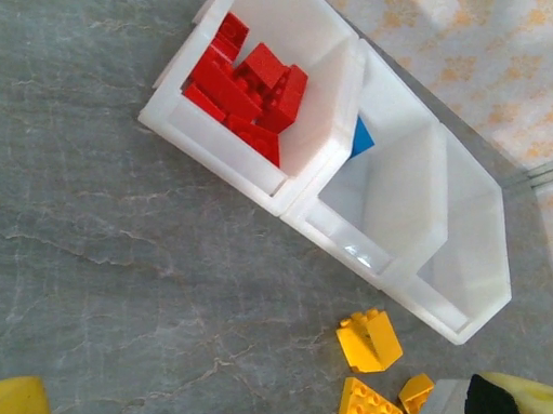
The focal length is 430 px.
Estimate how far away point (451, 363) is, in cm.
44.6
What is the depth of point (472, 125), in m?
0.747
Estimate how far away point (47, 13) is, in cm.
27.9
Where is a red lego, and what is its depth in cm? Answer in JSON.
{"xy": [262, 139], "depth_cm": 33.4}
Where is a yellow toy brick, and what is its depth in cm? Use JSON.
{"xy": [366, 334], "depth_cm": 33.3}
